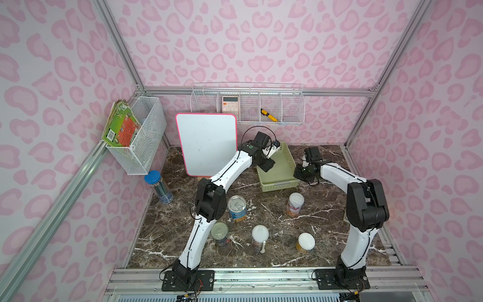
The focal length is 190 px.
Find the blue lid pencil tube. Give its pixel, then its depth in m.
(153, 178), 0.830 m
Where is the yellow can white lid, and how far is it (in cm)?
(260, 233), 73.8 cm
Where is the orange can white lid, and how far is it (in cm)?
(305, 243), 77.7 cm
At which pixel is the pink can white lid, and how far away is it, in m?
(296, 199), 0.849 m
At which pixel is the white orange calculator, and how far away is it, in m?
(230, 103), 0.965 m
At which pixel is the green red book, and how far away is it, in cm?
(122, 124), 74.3 cm
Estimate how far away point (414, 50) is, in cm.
77.4
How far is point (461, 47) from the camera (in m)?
0.614
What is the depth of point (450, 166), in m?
0.651
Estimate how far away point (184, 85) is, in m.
0.964
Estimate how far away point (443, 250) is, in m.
0.678
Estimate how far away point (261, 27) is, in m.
0.783
